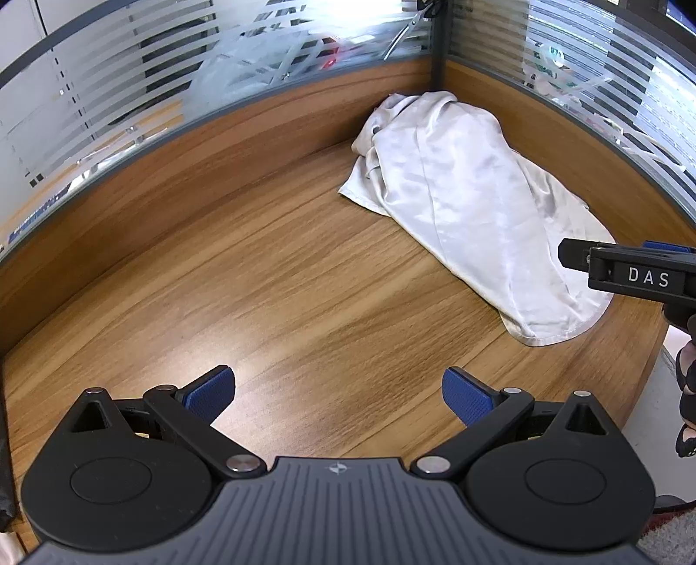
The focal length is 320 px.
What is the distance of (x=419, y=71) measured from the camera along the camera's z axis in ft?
1.590

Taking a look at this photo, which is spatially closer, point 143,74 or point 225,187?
point 143,74

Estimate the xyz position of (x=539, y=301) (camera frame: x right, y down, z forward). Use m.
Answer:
(0.221, 0.012, 0.319)

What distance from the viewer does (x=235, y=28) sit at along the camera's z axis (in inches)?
11.15

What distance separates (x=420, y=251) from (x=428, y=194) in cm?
8.4

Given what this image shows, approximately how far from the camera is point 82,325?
0.356 metres

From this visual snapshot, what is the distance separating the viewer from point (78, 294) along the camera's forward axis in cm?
38.4

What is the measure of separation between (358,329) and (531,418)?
0.265m

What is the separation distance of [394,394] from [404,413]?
0.070 ft

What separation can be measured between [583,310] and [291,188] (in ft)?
1.414

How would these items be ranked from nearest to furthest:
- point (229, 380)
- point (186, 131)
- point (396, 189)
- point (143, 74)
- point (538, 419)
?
1. point (538, 419)
2. point (229, 380)
3. point (143, 74)
4. point (186, 131)
5. point (396, 189)

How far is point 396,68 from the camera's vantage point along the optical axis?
1.490ft

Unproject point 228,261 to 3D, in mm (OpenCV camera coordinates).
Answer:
(-145, -37, 398)

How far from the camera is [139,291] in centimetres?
38.1

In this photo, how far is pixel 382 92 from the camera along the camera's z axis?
1.563 feet

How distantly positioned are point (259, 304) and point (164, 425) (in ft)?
0.979

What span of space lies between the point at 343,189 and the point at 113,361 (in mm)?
387

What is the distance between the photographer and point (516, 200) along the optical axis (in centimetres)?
38.7

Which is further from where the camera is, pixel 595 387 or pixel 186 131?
pixel 186 131

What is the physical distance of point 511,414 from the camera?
0.072 m

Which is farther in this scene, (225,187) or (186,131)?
(225,187)

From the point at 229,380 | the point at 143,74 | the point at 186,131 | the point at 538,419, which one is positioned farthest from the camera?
the point at 186,131

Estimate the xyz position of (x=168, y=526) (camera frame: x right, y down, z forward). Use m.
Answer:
(-0.028, 0.038, 0.036)
